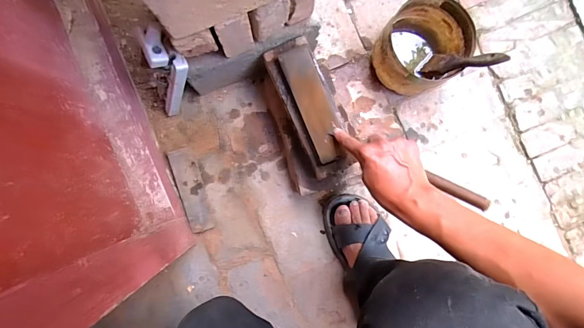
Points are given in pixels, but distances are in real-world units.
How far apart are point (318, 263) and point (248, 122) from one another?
0.32 metres

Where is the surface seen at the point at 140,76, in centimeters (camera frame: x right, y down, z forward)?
(-30.5, -17.5, 66.3)

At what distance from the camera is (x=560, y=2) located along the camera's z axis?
2.370 feet

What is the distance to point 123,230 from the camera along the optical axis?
0.52 metres

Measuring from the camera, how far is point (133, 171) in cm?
59.7

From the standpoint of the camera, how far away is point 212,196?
65.4 cm

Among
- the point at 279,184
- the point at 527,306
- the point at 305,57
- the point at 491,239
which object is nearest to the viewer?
the point at 527,306

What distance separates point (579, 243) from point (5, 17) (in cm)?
109.7

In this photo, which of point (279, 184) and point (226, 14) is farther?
point (279, 184)

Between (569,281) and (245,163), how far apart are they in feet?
1.68

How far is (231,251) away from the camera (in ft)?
2.17

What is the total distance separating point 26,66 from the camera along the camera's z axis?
1.475 feet

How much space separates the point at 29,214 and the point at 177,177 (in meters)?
0.29

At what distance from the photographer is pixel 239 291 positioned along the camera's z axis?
0.66 m

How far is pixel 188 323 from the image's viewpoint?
1.542 feet

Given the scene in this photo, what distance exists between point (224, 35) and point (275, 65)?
0.12m

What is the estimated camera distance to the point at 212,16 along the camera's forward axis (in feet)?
1.39

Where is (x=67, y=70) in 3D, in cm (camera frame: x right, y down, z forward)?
(-37.2, -15.6, 54.9)

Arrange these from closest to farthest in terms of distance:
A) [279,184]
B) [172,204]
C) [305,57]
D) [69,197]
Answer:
1. [69,197]
2. [305,57]
3. [172,204]
4. [279,184]

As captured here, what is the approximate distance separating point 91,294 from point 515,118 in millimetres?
802

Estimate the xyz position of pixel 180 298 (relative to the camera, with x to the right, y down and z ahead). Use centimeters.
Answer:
(-21.7, 26.2, 64.3)

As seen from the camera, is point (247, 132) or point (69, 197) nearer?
point (69, 197)

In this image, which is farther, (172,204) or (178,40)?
(172,204)
